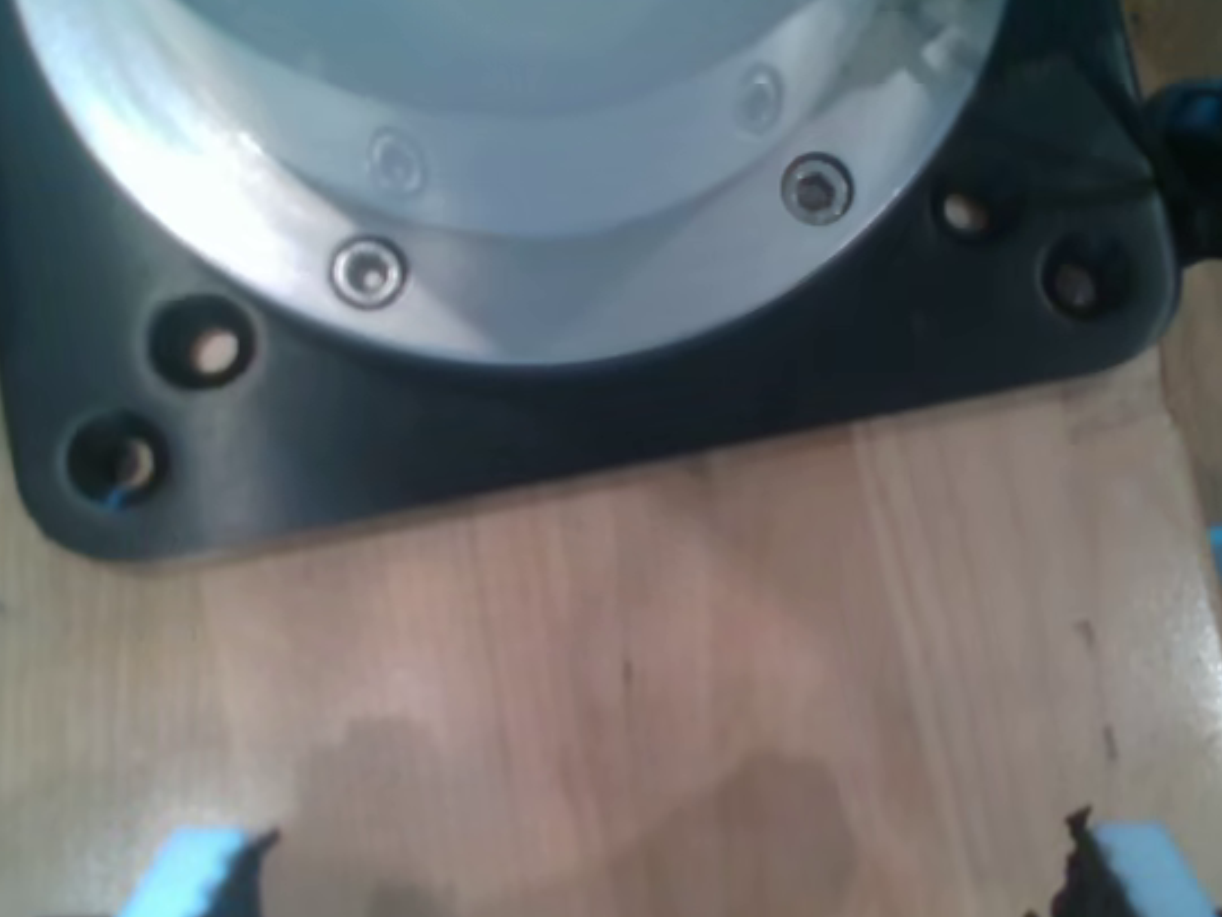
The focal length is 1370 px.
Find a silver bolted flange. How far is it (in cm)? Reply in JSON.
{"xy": [531, 141], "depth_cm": 10.5}
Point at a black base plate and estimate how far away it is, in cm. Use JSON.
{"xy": [556, 425], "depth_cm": 15.9}
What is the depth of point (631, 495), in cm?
17.5
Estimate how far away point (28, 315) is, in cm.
16.7
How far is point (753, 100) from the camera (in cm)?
10.7
